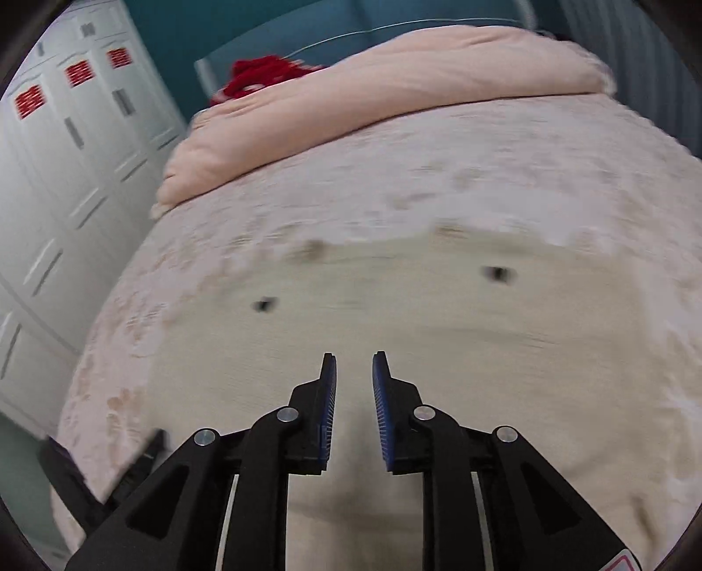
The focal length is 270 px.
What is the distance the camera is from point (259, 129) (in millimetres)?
582

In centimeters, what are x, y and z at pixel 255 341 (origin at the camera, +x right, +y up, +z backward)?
(-10.4, -5.0, -27.6)

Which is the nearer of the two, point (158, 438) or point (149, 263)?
point (158, 438)

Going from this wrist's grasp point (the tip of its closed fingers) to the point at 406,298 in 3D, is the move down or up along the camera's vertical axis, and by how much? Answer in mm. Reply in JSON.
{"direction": "up", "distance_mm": 33}

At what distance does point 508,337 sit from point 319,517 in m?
0.20

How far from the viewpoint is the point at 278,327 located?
0.28 metres

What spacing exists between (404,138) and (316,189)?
22.9 centimetres

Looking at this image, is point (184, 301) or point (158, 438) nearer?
point (158, 438)

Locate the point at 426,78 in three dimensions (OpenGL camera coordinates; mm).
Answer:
(197, 575, -534)

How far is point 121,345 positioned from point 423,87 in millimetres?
905

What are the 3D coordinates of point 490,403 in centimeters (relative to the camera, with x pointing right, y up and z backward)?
(10.0, -7.9, -16.9)

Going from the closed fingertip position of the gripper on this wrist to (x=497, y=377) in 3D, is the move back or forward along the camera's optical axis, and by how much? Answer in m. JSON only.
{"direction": "forward", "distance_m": 0.049}

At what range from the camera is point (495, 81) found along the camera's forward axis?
52.5 centimetres

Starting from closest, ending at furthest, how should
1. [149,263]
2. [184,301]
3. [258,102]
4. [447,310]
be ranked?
[447,310] < [184,301] < [149,263] < [258,102]

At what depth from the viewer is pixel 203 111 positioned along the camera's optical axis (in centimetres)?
89.2

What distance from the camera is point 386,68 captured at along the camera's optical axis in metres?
0.56

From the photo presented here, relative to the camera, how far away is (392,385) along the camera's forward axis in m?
0.10

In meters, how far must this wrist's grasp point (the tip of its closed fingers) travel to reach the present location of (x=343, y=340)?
0.12

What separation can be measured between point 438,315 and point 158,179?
184.6cm

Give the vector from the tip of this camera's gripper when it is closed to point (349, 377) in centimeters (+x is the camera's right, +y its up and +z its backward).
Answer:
(-0.4, -3.1, -9.0)

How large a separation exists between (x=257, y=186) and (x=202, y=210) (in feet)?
0.59

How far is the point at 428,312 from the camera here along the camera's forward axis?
0.767ft

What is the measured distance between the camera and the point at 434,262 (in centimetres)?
26.7

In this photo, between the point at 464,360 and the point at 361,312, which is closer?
the point at 464,360

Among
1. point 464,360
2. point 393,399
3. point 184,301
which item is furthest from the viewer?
point 184,301

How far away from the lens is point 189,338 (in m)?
0.32

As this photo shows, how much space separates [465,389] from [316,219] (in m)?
0.31
